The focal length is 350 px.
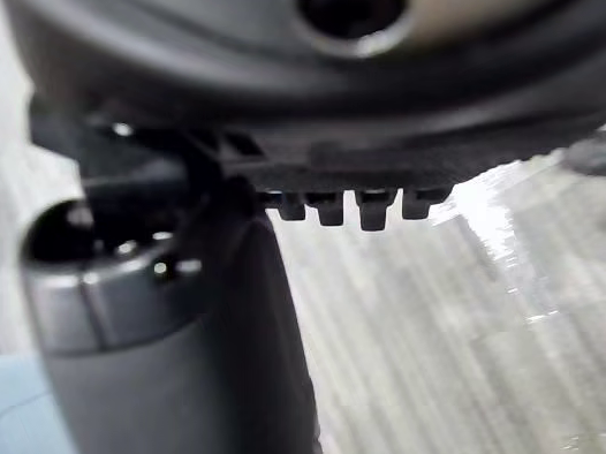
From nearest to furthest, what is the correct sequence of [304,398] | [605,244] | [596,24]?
[596,24] → [304,398] → [605,244]

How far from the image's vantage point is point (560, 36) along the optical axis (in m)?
0.043

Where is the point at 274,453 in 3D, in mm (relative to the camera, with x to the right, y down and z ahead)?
(-5, 42, 62)

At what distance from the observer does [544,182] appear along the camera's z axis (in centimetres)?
53.6

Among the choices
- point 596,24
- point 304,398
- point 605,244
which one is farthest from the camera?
point 605,244

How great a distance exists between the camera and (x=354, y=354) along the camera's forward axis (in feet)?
2.547

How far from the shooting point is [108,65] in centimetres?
4.6

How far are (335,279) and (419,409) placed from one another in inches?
13.16

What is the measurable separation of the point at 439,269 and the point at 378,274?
0.415 ft

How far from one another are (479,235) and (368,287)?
247 millimetres

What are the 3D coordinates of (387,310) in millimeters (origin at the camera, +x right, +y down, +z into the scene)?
(178, 176, 714)

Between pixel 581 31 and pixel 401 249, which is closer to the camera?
pixel 581 31

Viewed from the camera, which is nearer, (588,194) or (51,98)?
(51,98)

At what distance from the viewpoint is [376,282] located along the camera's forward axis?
720mm

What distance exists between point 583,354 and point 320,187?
27.22 inches

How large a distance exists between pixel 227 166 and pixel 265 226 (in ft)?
0.045

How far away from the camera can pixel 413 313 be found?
68.9cm

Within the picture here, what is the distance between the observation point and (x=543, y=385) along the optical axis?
58.9cm

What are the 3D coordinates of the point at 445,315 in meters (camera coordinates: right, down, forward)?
(0.277, 0.172, 0.657)

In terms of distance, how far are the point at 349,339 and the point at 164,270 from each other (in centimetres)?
78.0

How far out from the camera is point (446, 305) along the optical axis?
0.652m

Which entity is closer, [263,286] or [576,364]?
[263,286]

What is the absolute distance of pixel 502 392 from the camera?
62.9 centimetres
